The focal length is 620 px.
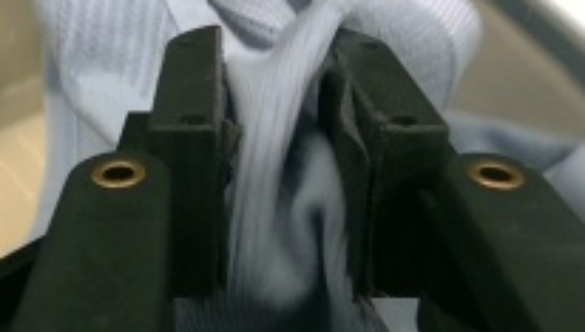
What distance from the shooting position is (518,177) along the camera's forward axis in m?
0.079

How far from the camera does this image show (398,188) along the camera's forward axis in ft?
0.273

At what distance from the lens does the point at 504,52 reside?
0.196 m

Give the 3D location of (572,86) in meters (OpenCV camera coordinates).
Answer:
(0.077, -0.023, 0.178)

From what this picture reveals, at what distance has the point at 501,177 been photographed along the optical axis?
8.0cm

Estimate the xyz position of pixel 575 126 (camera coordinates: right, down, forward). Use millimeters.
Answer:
(79, -12, 183)

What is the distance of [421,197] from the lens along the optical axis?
0.274ft

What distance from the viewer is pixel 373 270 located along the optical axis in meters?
0.087

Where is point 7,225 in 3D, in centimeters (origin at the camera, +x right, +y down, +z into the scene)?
(-11.3, 2.4, 23.8)

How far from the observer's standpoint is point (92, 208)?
0.066 metres

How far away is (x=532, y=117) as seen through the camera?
0.641 feet

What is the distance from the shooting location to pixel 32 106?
0.268m
